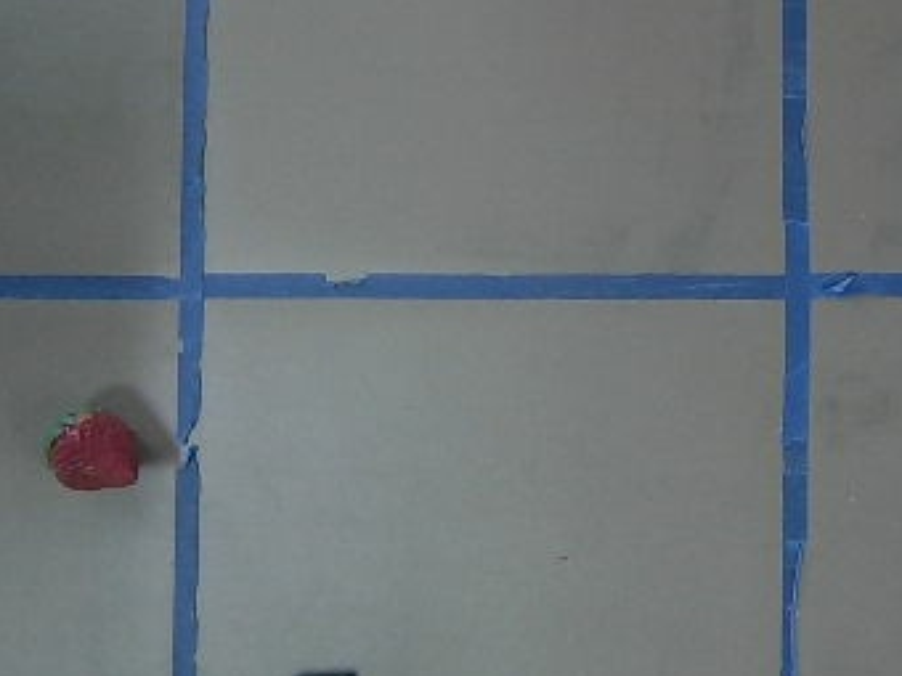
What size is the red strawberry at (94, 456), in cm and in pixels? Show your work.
Physical size ≈ 3.0 cm
Opposite edges: (94, 412), (94, 489)
Apparent size = 489 - 412 = 77 px
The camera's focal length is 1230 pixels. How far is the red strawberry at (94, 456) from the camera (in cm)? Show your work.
Distance from the camera = focal length × physical size / apparent size = 1230 × 3.0 / 77 = 47.9 cm
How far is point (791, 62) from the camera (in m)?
0.496
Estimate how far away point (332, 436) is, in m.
0.495
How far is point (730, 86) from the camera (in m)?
0.496
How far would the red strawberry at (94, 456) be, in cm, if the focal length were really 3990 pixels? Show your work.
Distance from the camera = focal length × physical size / apparent size = 3990 × 3.0 / 77 = 155.5 cm
